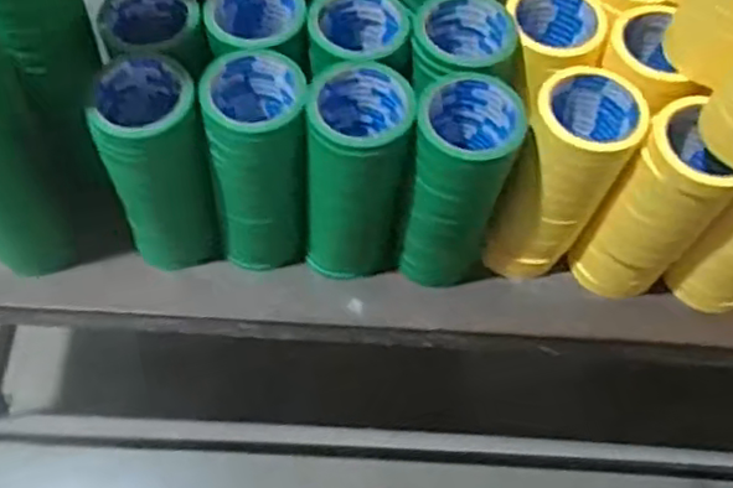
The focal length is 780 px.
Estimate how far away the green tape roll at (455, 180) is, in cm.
76.9
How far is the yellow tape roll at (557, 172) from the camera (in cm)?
77.9
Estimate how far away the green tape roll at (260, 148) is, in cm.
78.0
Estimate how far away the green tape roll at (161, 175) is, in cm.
78.0
